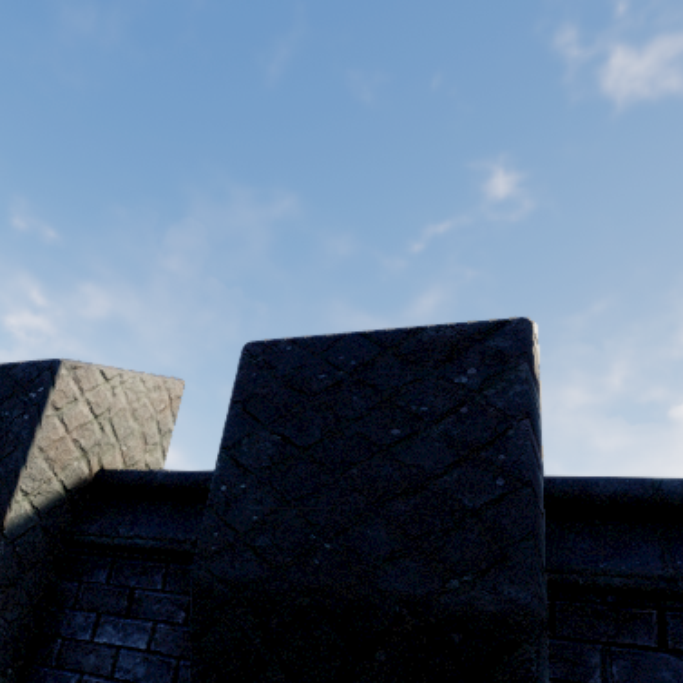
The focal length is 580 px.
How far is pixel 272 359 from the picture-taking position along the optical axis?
2768 millimetres

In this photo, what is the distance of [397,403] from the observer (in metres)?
2.44

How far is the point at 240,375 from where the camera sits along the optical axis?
277 centimetres

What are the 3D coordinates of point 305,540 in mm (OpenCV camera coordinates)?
(-145, 803, 2210)

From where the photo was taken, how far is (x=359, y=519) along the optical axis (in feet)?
7.21

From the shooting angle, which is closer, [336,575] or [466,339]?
[336,575]

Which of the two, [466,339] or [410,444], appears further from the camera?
[466,339]

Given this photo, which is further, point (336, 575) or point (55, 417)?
point (55, 417)

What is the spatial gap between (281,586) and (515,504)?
0.92 metres

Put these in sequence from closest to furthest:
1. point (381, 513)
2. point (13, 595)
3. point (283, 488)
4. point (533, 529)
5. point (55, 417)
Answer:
point (533, 529) → point (381, 513) → point (283, 488) → point (13, 595) → point (55, 417)

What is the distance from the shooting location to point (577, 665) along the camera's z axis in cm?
217

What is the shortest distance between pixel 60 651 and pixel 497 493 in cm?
244

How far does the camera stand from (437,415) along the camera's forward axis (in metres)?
2.35

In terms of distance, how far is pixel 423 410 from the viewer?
93.8 inches

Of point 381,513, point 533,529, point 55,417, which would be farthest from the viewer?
point 55,417

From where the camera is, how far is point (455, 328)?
255 cm

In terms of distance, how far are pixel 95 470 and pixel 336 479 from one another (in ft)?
6.18

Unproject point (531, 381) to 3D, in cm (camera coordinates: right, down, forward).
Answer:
(73, 18, 233)

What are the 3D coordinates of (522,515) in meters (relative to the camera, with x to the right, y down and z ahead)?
(0.63, 0.63, 2.04)

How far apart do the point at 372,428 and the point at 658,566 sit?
3.90ft

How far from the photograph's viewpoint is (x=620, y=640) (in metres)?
2.18

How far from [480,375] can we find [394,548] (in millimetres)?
774

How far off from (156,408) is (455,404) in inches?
98.6
